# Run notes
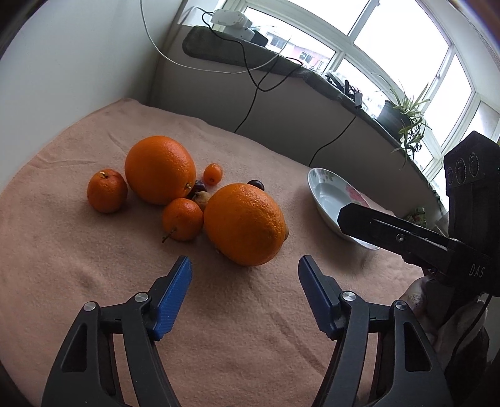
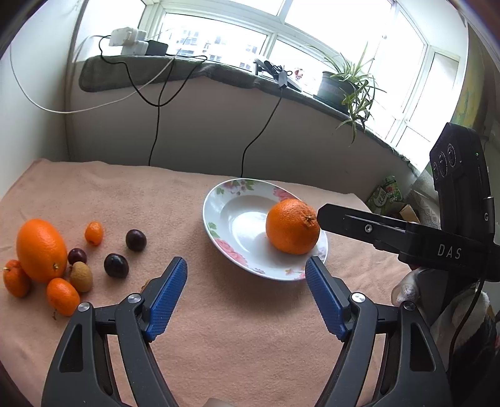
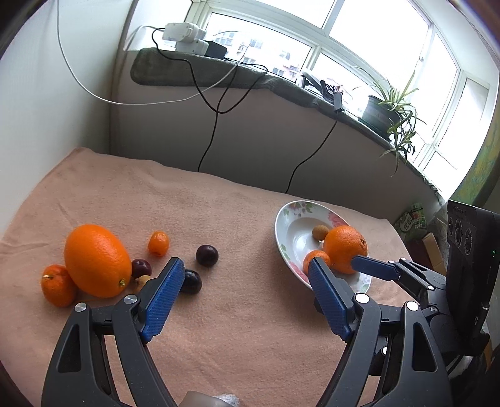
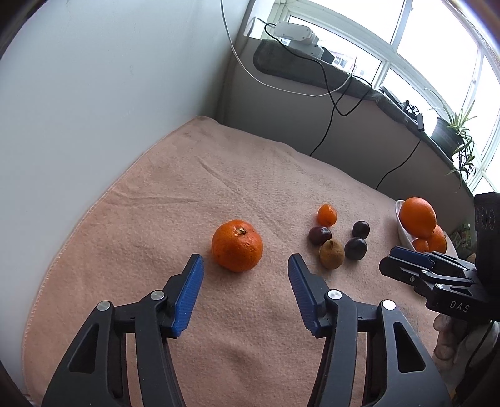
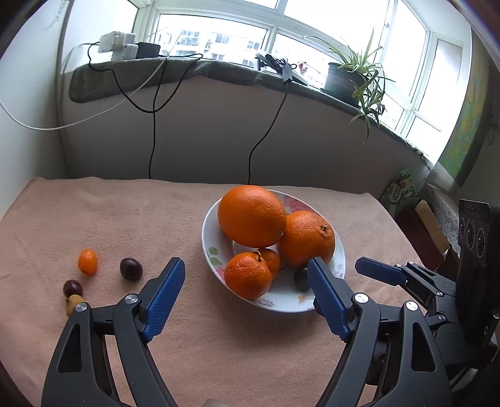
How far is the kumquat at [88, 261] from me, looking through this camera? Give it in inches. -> 5.7 inches
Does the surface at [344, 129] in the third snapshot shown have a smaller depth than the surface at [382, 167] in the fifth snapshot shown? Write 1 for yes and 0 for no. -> 1
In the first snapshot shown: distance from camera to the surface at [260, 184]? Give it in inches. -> 9.5 inches
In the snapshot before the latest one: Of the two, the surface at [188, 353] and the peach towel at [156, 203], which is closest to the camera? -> The surface at [188, 353]
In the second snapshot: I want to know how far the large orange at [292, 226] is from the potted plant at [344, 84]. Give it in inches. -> 19.3 inches
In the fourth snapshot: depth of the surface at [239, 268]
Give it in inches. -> 5.4 inches
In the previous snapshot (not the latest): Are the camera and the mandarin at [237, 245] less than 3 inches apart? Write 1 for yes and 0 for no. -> 0
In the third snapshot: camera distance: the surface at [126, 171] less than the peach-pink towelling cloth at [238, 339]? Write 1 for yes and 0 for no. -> 0
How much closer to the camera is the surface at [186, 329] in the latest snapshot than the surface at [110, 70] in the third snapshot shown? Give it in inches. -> 4.4 inches
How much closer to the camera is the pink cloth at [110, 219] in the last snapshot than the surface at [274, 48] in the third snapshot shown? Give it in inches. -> 25.8 inches
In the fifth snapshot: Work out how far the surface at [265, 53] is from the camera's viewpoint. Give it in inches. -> 22.4 inches
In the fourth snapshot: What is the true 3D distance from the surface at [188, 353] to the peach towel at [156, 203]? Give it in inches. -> 5.2 inches
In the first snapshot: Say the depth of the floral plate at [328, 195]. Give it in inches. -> 13.1 inches
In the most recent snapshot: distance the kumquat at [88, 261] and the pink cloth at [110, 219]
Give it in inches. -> 3.1 inches
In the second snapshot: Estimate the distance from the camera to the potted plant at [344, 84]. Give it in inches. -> 16.7 inches
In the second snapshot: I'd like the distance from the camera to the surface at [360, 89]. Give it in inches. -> 15.3 inches
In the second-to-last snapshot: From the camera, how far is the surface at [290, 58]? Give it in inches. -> 12.8 inches
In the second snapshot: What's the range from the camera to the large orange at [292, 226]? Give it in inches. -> 8.9 inches
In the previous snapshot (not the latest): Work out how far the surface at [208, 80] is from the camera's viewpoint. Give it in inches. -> 11.8 inches
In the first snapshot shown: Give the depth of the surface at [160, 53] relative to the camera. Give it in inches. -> 12.9 inches
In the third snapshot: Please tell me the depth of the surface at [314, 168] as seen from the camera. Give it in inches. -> 19.6 inches
